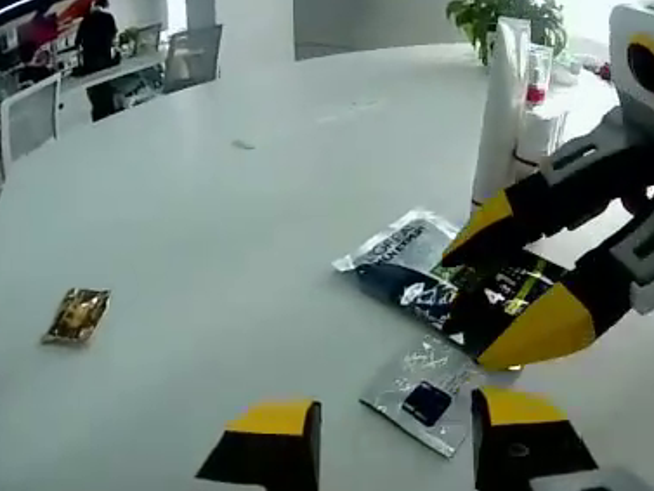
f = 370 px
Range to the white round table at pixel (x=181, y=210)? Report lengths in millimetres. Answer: That's 381 mm.
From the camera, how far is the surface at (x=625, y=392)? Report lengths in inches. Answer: Somewhere near 6 in.
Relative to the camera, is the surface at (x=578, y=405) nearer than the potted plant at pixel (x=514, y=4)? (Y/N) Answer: Y
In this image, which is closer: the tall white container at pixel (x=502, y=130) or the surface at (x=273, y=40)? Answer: The tall white container at pixel (x=502, y=130), by the look of it.
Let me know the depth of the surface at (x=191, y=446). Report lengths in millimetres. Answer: About 178 mm from the camera.
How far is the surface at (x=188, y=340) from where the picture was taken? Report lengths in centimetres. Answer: I'd say 24 cm.
